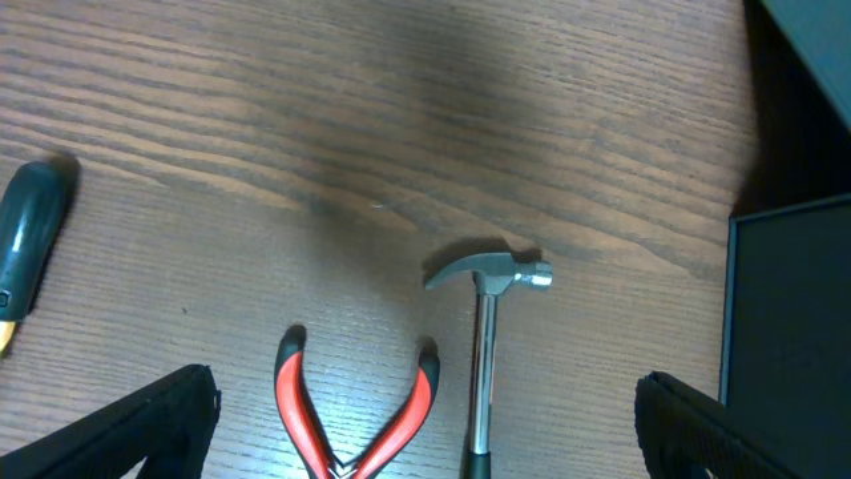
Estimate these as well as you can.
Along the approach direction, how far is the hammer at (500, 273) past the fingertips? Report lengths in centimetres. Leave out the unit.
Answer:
12.6
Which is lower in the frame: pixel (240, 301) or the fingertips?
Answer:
the fingertips
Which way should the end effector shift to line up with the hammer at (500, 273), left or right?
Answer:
right
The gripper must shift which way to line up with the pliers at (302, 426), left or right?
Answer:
left
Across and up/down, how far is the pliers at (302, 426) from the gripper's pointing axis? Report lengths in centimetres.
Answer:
6.0 left, 10.2 down
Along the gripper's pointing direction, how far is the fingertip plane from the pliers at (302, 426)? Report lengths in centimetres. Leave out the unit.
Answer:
7.7
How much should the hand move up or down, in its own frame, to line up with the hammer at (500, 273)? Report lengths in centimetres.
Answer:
4.4 down
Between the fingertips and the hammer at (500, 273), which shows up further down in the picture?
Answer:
the fingertips
